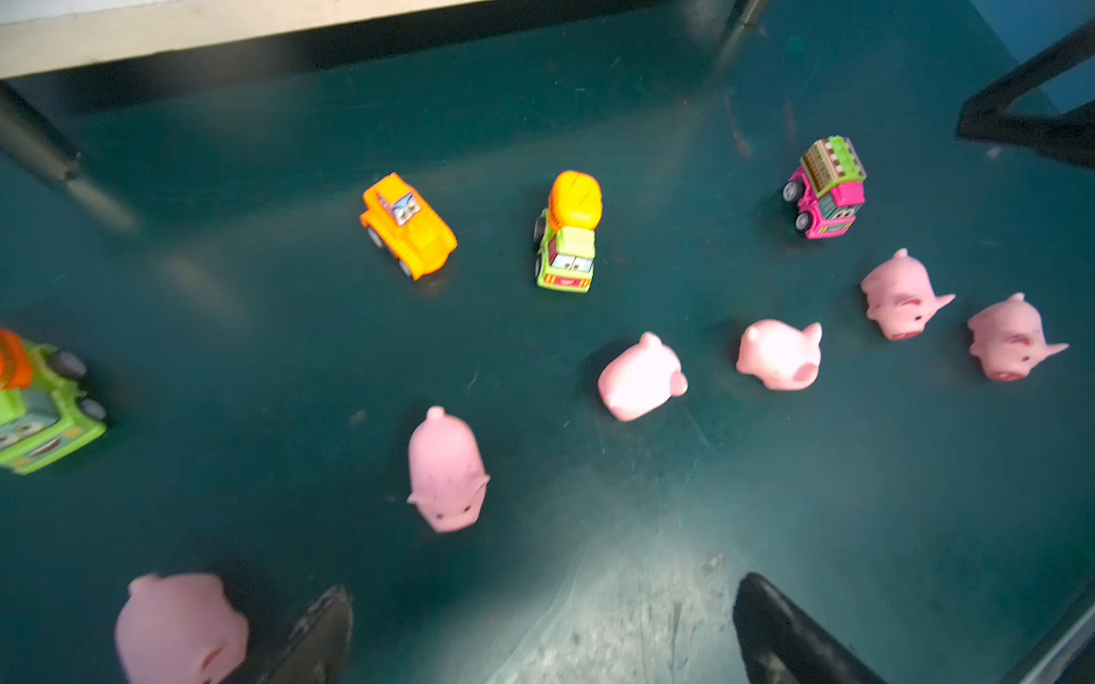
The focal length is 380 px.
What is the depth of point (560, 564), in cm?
18.2
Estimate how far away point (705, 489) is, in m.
0.203
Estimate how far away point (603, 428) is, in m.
0.202
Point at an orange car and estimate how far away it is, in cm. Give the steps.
Pixel: (405, 226)
Edge pixels: (382, 248), (429, 206)
Span in pixels = sqrt((429 - 382)**2 + (248 - 206)**2) = 63 px
Actual span ~ 3.1 cm
Depth = focal length * actual span / span in pixels = 380 * 3.1 / 63 = 18.7 cm
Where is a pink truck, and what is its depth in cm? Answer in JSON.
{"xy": [823, 186], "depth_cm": 23.7}
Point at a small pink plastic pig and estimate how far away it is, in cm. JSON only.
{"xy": [903, 302], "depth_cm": 23.1}
